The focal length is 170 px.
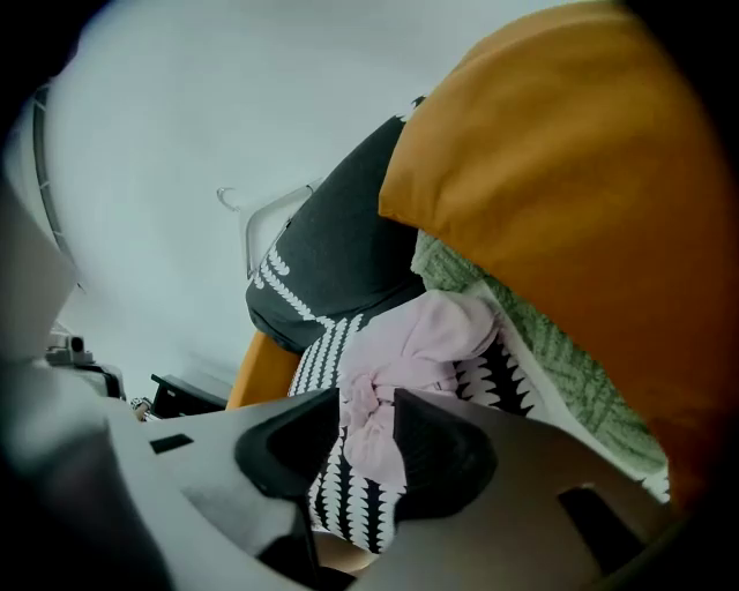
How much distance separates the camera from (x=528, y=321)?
0.145 meters

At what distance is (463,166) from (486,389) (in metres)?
0.225

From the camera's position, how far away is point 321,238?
15.28 inches

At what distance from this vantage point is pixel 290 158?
312 millimetres

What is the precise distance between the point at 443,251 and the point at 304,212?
0.331 metres

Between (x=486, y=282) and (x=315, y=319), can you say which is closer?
(x=486, y=282)

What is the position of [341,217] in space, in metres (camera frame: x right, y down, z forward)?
(-0.064, -0.173, 0.352)

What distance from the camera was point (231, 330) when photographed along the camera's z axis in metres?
0.731

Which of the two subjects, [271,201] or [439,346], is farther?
[271,201]

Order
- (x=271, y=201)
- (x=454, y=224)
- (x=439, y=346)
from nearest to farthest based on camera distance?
(x=454, y=224) → (x=439, y=346) → (x=271, y=201)

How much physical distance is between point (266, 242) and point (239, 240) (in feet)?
0.301

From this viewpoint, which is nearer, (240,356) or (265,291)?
(265,291)

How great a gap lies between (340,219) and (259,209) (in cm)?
24.2

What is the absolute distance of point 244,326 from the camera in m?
0.703

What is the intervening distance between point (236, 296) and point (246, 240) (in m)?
0.272

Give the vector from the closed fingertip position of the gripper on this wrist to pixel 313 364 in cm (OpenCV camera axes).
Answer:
(-17.1, 15.3, 40.2)

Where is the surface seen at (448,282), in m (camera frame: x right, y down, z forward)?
(0.109, -0.022, 0.232)

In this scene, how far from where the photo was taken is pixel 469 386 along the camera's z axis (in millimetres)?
189

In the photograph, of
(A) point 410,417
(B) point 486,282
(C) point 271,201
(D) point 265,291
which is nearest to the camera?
(A) point 410,417

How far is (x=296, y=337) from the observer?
1.992 ft

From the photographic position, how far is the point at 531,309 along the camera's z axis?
14.1 cm

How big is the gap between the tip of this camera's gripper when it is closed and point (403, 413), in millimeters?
34

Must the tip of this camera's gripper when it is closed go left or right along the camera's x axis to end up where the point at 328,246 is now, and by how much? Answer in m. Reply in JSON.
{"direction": "left", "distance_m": 0.093}

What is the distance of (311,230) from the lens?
38.4 cm

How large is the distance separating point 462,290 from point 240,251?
61.0cm

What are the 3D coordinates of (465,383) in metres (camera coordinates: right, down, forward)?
(0.121, 0.110, 0.194)

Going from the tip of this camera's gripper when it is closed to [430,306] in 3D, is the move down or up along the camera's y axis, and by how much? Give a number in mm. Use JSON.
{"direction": "up", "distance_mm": 45}
